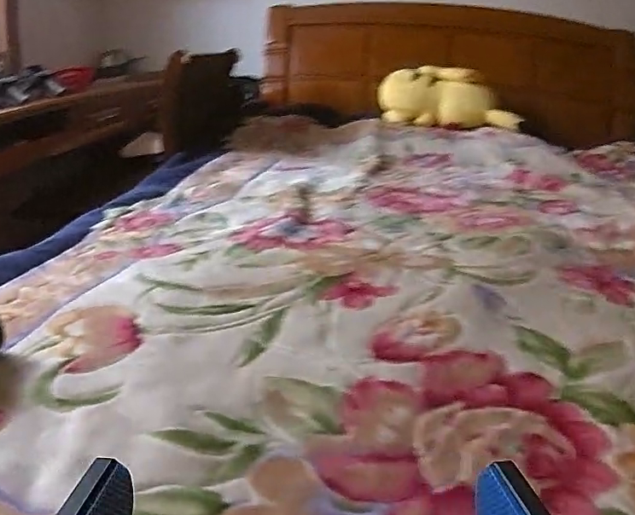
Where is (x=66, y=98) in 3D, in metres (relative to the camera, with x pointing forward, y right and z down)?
(1.566, -0.831, -0.559)

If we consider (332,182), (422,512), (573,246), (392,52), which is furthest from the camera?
(392,52)

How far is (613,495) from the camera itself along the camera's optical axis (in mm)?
399

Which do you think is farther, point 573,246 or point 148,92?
point 148,92

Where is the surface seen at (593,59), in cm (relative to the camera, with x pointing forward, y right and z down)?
(166.9, 101.9, -77.3)

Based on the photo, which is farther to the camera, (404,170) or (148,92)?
(148,92)

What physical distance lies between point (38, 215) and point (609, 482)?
64.10 inches

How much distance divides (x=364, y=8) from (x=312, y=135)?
2.007ft

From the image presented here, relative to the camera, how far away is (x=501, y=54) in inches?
69.09

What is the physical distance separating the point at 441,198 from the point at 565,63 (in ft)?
3.275

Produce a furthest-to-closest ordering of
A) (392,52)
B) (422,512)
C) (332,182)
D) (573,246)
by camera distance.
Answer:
1. (392,52)
2. (332,182)
3. (573,246)
4. (422,512)

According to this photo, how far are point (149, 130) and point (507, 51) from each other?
1.392 meters

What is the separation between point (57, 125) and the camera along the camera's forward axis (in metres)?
1.534

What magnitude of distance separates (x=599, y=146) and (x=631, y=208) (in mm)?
600

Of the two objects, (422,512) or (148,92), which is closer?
(422,512)

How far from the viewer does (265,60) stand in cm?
197.3

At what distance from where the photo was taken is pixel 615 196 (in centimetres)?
119.2

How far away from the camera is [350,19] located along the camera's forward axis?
186.2cm

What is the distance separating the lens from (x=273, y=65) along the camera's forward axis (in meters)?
1.969

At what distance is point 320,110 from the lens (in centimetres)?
182.7

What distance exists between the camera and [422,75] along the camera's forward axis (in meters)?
1.658

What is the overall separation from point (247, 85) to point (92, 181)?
0.681 meters

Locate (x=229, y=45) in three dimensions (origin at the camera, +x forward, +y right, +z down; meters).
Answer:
(2.077, -0.365, -0.907)
